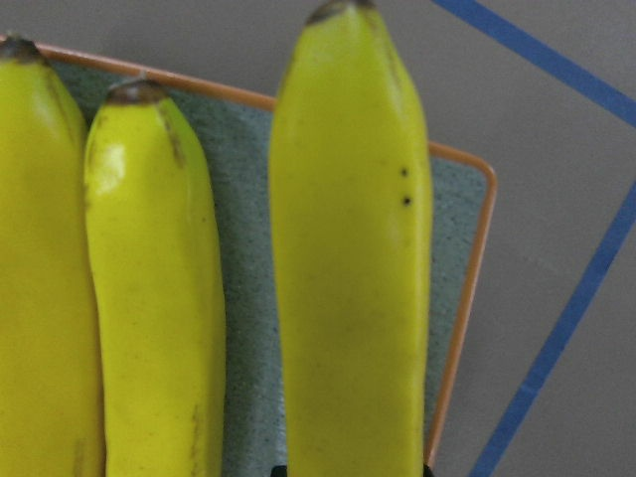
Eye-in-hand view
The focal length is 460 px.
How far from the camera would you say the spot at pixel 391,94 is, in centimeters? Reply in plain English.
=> Seen from the camera, the spot at pixel 391,94 lies at a depth of 9.7 cm.
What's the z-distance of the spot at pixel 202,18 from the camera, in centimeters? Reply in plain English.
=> From the viewpoint of this photo, the spot at pixel 202,18 is 19.7 cm away.
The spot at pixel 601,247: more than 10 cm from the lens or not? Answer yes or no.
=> yes
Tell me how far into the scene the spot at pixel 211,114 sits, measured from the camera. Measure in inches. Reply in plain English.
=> The camera is separated from the spot at pixel 211,114 by 5.8 in.
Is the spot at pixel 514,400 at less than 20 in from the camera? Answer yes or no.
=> yes
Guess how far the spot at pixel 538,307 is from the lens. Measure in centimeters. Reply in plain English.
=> From the viewpoint of this photo, the spot at pixel 538,307 is 22.1 cm away.
